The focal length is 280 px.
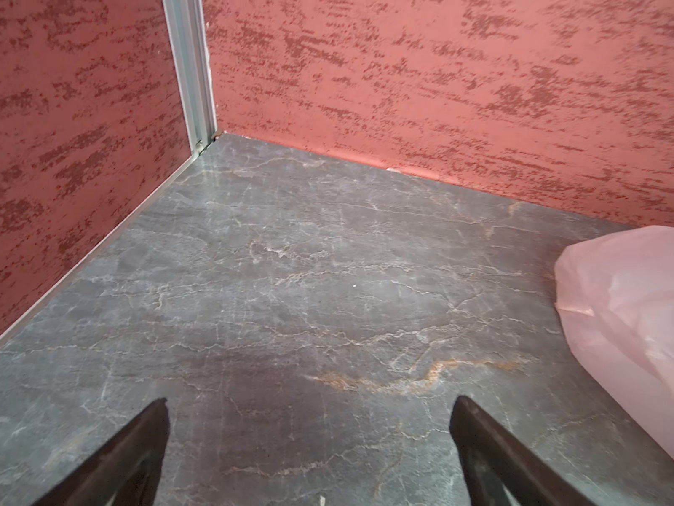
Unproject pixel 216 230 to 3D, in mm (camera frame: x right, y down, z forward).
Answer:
(-126, -22, 283)

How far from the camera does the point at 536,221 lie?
1.280ft

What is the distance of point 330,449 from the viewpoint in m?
0.178

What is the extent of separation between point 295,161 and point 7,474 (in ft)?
1.206

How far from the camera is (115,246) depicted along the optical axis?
0.245 meters

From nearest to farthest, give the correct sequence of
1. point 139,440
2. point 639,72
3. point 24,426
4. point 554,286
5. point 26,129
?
point 139,440 → point 24,426 → point 26,129 → point 554,286 → point 639,72

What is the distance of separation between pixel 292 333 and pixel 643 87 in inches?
17.61

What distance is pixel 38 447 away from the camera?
0.147 m

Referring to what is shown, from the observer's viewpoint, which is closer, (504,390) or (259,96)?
(504,390)

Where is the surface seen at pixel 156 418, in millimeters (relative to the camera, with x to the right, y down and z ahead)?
(-54, 46, 80)

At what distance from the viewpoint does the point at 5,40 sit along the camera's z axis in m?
0.183

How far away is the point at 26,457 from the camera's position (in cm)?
14.3

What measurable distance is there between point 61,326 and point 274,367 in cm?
16.1

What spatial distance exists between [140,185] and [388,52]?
351 mm

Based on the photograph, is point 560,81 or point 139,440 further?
point 560,81

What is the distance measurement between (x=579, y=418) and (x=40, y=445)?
13.85 inches

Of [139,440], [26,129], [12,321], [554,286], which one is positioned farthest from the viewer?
[554,286]

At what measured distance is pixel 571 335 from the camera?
0.269 meters

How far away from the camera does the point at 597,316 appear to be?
8.99 inches

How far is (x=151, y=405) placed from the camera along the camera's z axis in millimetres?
82

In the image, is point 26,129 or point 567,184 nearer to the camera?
point 26,129

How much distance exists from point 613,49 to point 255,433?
1.568 ft

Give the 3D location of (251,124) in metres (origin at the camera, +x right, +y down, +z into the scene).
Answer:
(-0.137, -0.190, 0.439)
